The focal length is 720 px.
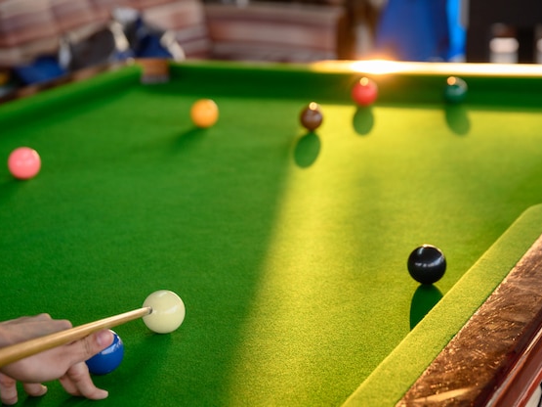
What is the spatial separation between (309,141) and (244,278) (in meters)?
1.00

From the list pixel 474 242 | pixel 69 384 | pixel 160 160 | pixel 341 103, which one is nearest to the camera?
pixel 69 384

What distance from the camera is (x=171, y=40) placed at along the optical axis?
520cm

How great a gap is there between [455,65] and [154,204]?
1.43 meters

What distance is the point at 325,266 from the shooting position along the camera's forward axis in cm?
155

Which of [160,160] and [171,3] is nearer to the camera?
[160,160]

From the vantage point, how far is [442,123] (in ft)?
8.11

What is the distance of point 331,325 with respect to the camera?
1304 mm

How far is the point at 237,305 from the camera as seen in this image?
1394 millimetres

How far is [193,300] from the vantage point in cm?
142

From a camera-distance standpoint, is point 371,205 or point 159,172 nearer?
point 371,205

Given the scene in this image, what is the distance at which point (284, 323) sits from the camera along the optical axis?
132 centimetres

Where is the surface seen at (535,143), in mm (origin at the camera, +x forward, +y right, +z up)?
(2233, 819, 186)

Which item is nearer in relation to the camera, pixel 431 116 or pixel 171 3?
pixel 431 116

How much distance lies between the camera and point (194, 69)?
313 centimetres

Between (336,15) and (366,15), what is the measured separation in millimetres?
381

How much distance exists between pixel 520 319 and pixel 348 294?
14.3 inches

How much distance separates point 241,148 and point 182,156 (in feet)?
0.65

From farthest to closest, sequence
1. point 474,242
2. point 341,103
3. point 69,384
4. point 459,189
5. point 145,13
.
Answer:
point 145,13, point 341,103, point 459,189, point 474,242, point 69,384

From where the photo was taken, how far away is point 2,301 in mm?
1473

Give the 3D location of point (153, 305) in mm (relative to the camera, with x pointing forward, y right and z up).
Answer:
(1275, -207, -181)

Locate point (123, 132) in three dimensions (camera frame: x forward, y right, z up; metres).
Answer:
(2.63, -0.54, 0.26)

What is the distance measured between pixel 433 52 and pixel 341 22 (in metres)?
1.06
